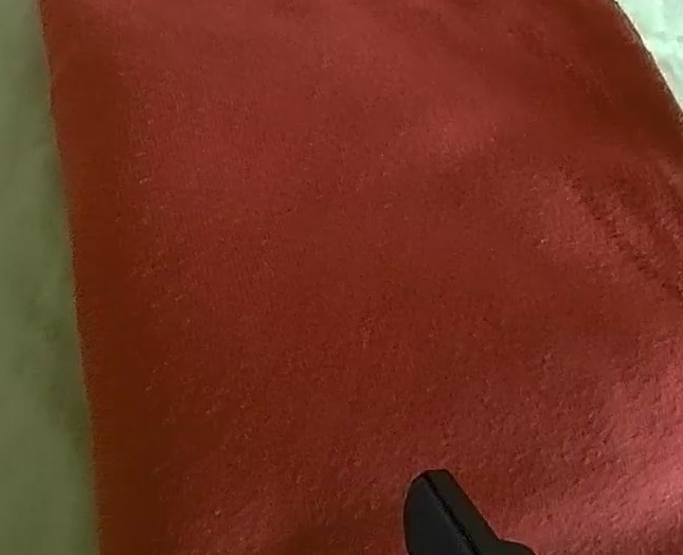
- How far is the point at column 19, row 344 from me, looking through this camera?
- approximately 17.6 cm
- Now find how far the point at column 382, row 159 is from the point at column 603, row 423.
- approximately 9.7 cm
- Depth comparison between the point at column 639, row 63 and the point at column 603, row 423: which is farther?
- the point at column 639, row 63
